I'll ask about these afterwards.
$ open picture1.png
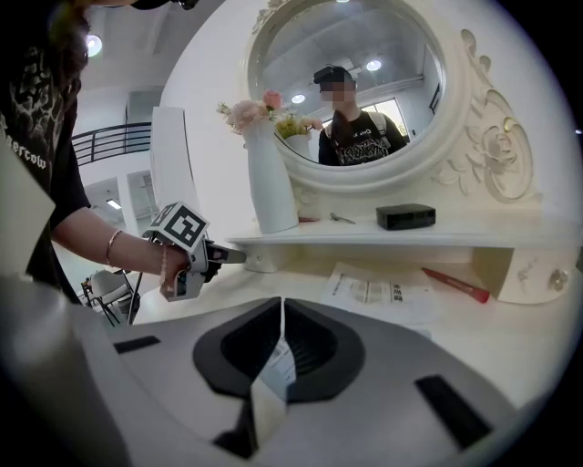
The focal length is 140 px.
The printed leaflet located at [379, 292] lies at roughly 16 cm from the camera.
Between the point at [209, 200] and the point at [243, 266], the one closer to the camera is the point at [243, 266].
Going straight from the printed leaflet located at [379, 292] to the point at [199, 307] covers 31 cm.
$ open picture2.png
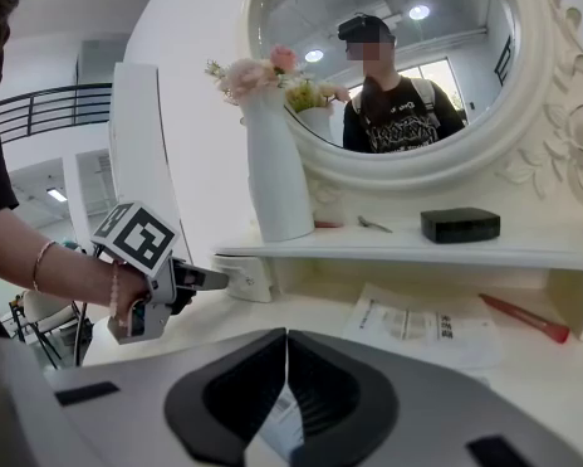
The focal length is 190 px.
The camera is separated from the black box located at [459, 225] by 13 cm.
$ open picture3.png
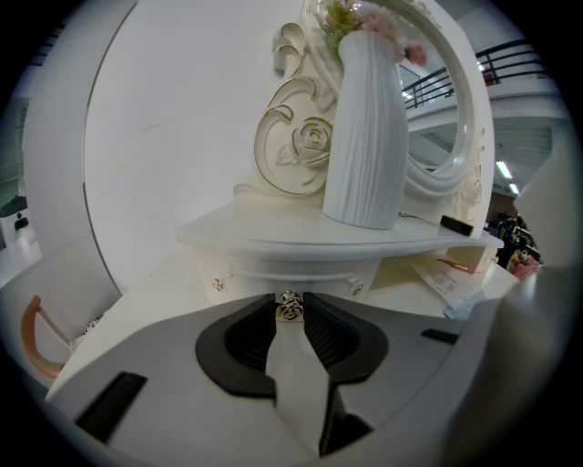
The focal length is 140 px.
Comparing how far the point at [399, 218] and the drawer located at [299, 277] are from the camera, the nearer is the drawer located at [299, 277].
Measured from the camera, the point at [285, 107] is 16 cm away.
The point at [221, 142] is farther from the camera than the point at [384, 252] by 8 cm.
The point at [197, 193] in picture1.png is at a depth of 87 cm.
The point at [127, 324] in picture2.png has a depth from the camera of 17 cm.
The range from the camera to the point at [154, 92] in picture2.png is 78 cm.
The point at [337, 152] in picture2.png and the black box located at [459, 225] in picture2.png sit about 19 cm from each other.
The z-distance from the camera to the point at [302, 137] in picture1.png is 34 cm.
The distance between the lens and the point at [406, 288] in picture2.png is 23 cm.
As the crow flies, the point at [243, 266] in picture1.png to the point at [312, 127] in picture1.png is 44 cm.
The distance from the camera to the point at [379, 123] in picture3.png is 9 cm.
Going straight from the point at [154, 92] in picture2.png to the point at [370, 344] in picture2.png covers 137 cm.
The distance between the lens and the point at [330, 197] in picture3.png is 15 cm.
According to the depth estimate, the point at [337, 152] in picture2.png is 27 cm from the camera.
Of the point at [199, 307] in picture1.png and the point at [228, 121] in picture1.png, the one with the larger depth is the point at [228, 121] in picture1.png.
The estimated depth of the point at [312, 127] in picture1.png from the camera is 34 cm.
